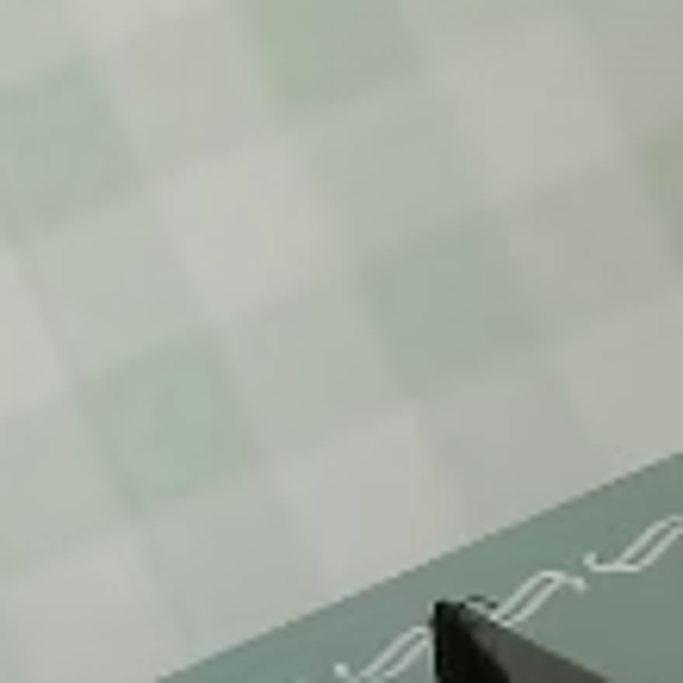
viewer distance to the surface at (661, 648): 39 cm
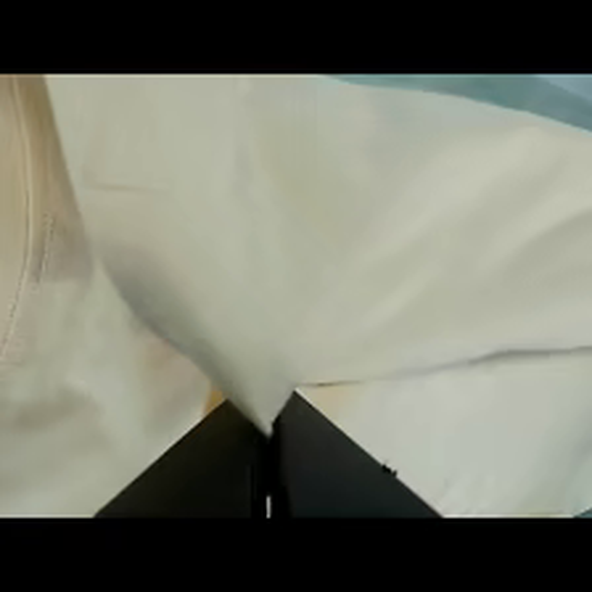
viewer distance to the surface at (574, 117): 33 cm
